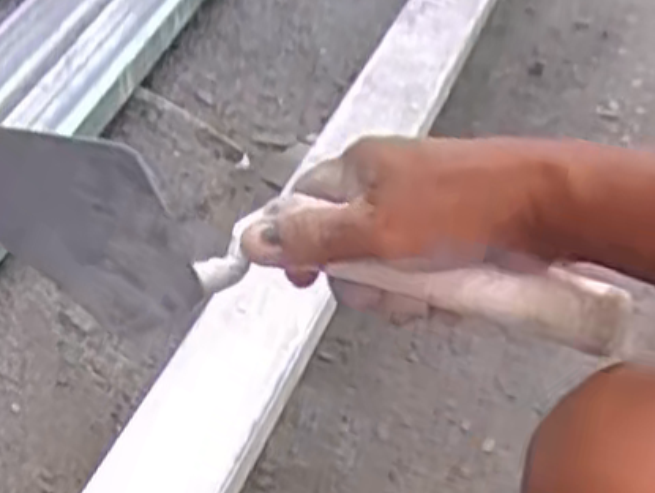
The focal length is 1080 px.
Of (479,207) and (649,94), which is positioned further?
(649,94)

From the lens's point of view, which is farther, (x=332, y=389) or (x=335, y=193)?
(x=332, y=389)

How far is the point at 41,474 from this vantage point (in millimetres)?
897

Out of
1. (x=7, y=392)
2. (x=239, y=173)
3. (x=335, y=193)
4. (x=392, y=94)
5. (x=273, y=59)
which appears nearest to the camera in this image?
(x=335, y=193)

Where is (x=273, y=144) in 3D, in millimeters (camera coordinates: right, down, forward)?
(-65, -124, 1317)

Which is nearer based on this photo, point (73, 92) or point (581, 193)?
point (581, 193)

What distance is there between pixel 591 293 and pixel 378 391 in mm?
538

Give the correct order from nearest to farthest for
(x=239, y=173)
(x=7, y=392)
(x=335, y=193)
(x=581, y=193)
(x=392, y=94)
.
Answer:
1. (x=581, y=193)
2. (x=335, y=193)
3. (x=7, y=392)
4. (x=392, y=94)
5. (x=239, y=173)

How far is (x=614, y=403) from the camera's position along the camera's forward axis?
431mm

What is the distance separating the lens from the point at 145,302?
49.7 cm

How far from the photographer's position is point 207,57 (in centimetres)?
146.2

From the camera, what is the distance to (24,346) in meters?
1.009

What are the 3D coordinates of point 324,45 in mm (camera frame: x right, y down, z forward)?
(-5, -281, 1516)

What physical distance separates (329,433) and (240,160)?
417 mm

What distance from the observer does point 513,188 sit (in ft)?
1.458

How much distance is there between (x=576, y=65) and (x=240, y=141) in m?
0.475

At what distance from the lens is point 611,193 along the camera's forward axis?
43.2 cm

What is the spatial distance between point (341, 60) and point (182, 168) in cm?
32.5

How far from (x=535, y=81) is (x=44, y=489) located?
2.806 feet

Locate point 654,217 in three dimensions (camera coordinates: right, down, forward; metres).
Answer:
(0.125, -0.011, 0.429)

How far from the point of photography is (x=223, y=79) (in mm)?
1435

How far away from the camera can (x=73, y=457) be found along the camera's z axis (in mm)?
917

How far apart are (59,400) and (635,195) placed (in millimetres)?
669
